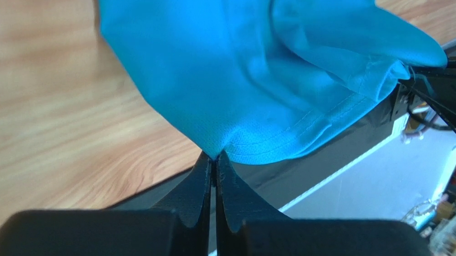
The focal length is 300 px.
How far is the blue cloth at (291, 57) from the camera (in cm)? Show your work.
Physical size ≈ 21.4 cm
Opposite edges: (118, 57), (445, 57)
Size in the image = 445 − 118 = 327 px
Distance from the camera = focal length × physical size / size in the image = 300 × 21.4 / 327 = 19.6 cm
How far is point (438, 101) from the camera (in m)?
0.21
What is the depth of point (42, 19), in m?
0.15
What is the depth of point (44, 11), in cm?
14.7
